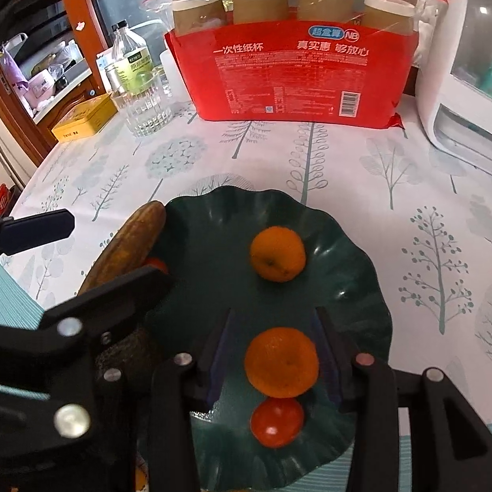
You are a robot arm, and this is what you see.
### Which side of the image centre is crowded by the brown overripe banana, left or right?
Left.

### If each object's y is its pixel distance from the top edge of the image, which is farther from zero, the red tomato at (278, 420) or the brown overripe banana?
The red tomato.

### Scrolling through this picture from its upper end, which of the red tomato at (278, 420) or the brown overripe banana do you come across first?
The brown overripe banana.

